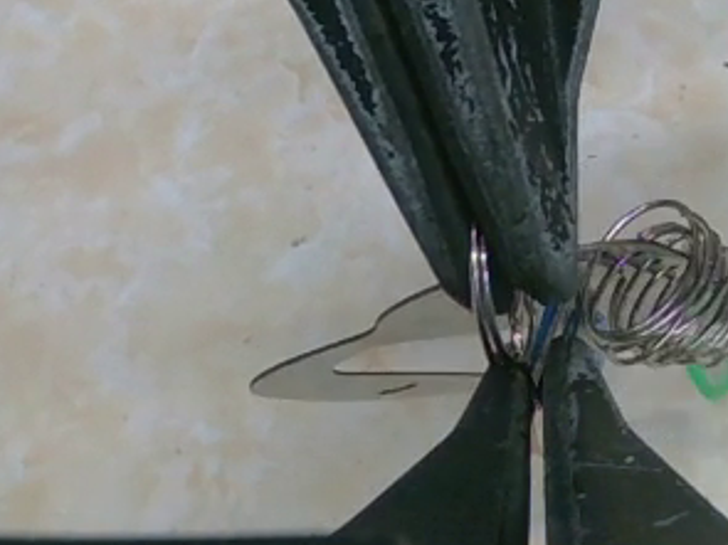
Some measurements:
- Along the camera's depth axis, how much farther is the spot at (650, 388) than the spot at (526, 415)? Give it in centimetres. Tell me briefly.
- Close to 25.0 cm.
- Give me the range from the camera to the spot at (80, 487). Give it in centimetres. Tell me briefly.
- 42.6 cm.
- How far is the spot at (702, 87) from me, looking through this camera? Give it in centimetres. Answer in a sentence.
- It's 41.2 cm away.
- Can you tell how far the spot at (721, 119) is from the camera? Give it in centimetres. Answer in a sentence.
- The spot at (721, 119) sits about 40.2 cm away.
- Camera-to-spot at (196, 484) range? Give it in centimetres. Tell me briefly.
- Maybe 40.9 cm.
